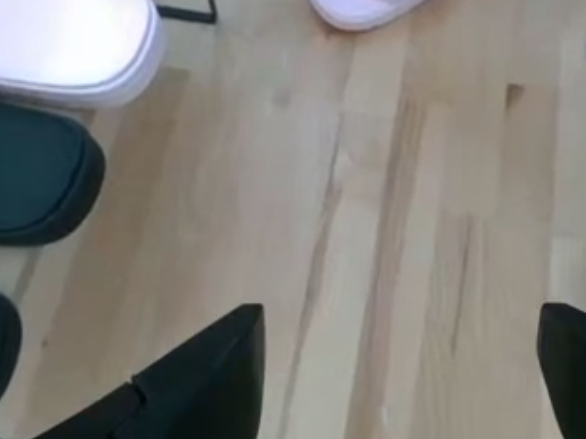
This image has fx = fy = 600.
[request] Which one's further back, the spot at (224, 58) or the spot at (242, 374)?
[reply] the spot at (224, 58)
[request] I need to know if the spot at (575, 430) is closer than 2in to the camera. True or false?
[reply] False.
[request] Which is the more faraway one, the spot at (572, 425) or the spot at (127, 276)?
[reply] The spot at (127, 276) lies farther out.
[request] Is the spot at (13, 274) set back farther from the camera than the spot at (103, 292)? True or false?
[reply] False.
[request] How far is the spot at (575, 430) away from the spot at (103, 292)?
[reply] About 17.6in.
[request] Measure the spot at (572, 425) to the spot at (242, 374), straight line.
[reply] My estimate is 2.0in.
